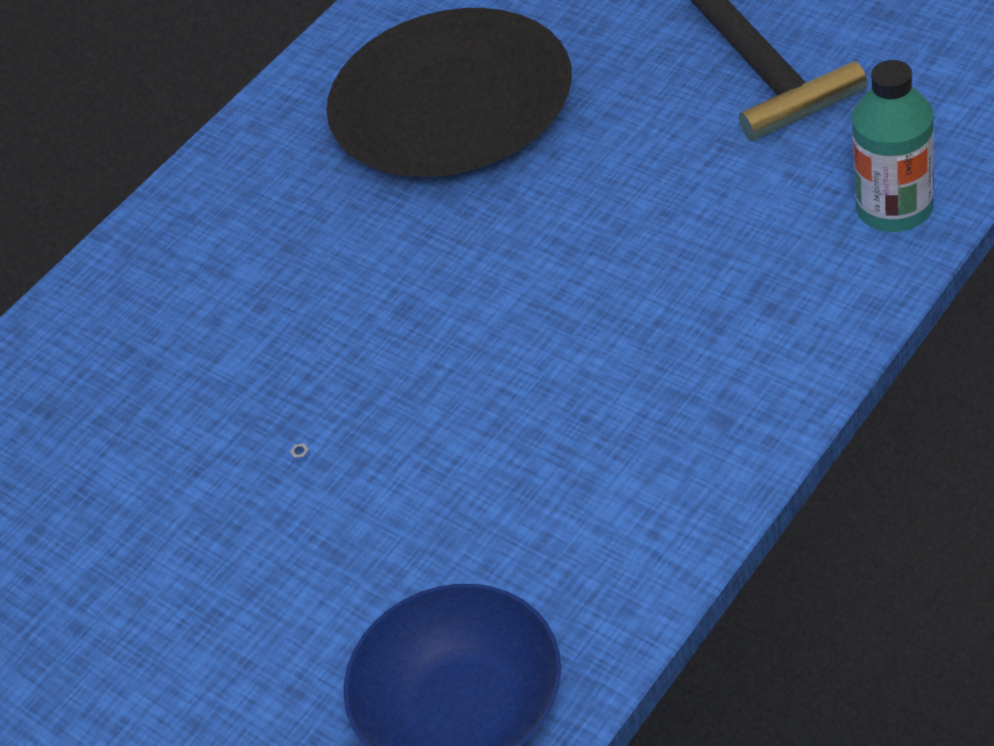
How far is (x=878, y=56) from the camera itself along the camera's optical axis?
165.3 centimetres

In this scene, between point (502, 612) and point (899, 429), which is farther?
point (899, 429)

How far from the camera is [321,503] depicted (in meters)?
1.441

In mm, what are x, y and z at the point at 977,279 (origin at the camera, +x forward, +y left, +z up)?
(2664, -673, 131)

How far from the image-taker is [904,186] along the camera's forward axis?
147.9cm

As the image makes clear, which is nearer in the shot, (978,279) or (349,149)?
(349,149)

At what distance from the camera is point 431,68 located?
1742mm

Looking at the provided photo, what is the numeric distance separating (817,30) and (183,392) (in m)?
0.644

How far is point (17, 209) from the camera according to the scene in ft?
10.229

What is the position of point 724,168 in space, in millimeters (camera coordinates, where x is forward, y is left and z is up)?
(1597, -191, 172)

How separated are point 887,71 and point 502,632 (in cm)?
51.4

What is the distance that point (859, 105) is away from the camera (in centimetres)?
146.3

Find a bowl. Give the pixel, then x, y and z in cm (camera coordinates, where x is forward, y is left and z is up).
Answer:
[453,670], at (131.9, 3.0, -20.7)

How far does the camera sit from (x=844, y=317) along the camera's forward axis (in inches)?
57.85

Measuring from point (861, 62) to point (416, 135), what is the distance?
39.4cm

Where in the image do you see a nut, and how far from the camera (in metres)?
[300, 449], 1.475 metres

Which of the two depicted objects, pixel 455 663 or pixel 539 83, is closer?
pixel 455 663

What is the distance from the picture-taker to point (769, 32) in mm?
1698

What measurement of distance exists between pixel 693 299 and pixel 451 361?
198 millimetres
